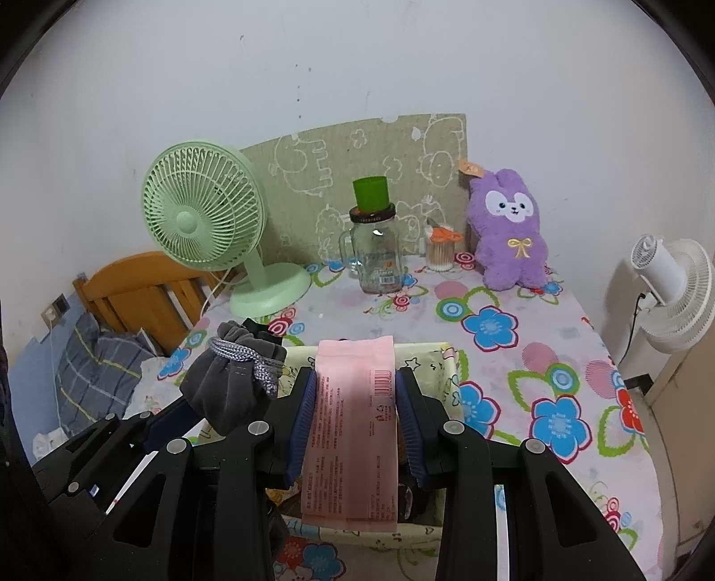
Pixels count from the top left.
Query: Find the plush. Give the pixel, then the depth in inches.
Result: <508, 232>, 15.0 in
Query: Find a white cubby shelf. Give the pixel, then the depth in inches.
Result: I don't see any white cubby shelf in this image.
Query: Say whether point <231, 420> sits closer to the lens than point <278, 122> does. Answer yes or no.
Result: yes
